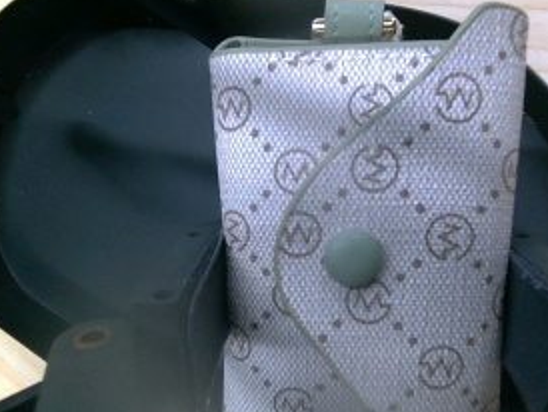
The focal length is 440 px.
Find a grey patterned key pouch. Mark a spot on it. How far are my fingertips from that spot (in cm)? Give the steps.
Where the fingertips would meet: at (347, 251), depth ≈ 11.2 cm
Grey patterned key pouch: at (369, 123), depth ≈ 7.4 cm
Ahead = object depth - fingertip depth = 7.4 - 11.2 = -3.8 cm
Right of the fingertips ≈ 0.1 cm
Down from the fingertips ≈ -2.4 cm
Straight-line distance = √(ahead² + right² + down²) = √((-3.8)² + 0.1² + (-2.4)²) = 4.5 cm
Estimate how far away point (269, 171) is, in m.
0.079
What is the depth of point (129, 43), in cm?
20.7
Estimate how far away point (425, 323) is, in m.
0.080
